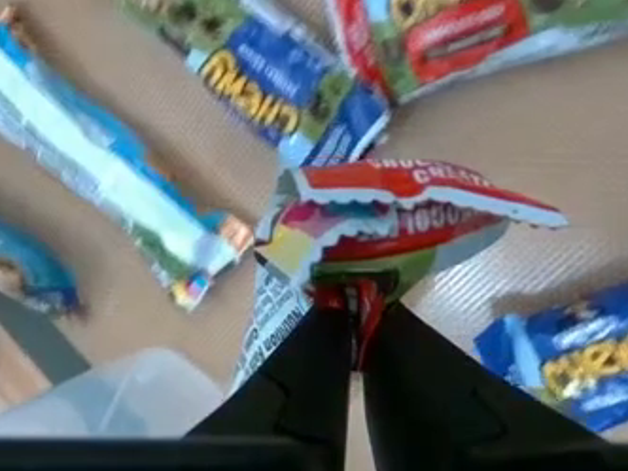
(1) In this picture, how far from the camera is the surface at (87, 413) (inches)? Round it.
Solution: 10
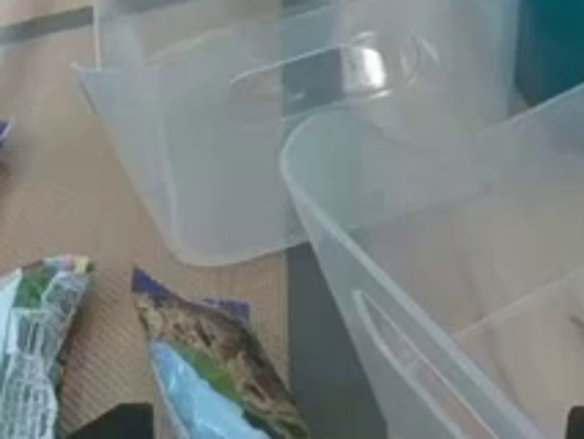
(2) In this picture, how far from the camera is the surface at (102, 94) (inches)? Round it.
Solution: 10
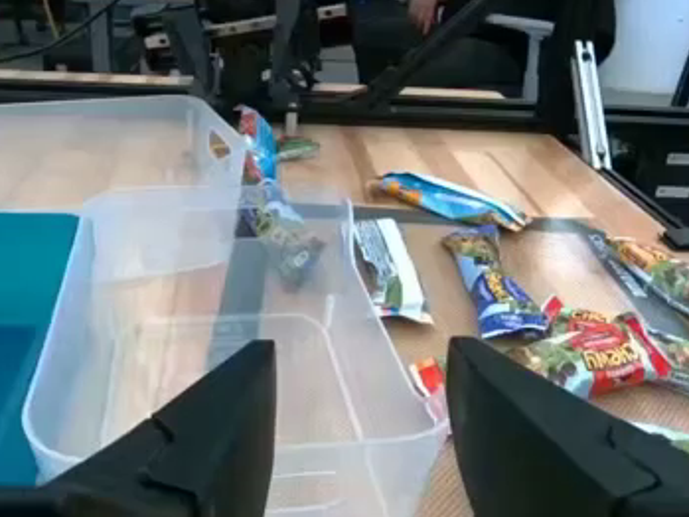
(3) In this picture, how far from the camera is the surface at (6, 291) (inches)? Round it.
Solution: 13
